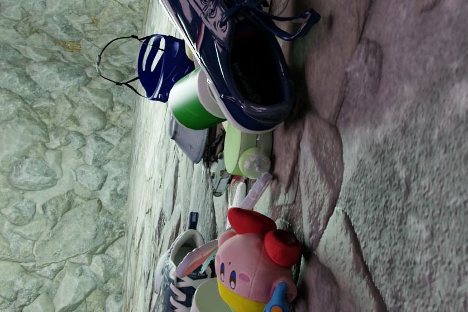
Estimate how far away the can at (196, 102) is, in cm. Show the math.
Edge pixels: (182, 77), (206, 128)
True size across the view: about 8.3 cm
Size in pixels = sqrt((206 - 182)^2 + (128 - 77)^2) = 56 px
Focal length: about 510 px
Depth = focal length * true size / size in pixels = 510 * 8.3 / 56 = 75.6 cm
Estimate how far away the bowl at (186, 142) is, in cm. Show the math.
Edge pixels: (169, 129), (206, 144)
True size across the view: about 7.6 cm
Size in pixels = sqrt((206 - 169)^2 + (144 - 129)^2) = 40 px
Depth = focal length * true size / size in pixels = 510 * 7.6 / 40 = 96.9 cm
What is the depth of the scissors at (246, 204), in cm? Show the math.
Edge pixels: (269, 173), (181, 277)
True size across the view: about 16.3 cm
Size in pixels = sqrt((269 - 181)^2 + (277 - 173)^2) = 136 px
Depth = focal length * true size / size in pixels = 510 * 16.3 / 136 = 61.1 cm
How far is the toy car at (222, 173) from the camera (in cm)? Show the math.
Edge pixels: (219, 157), (222, 195)
True size across the view: about 5.7 cm
Size in pixels = sqrt((222 - 219)^2 + (195 - 157)^2) = 38 px
Depth = focal length * true size / size in pixels = 510 * 5.7 / 38 = 76.5 cm
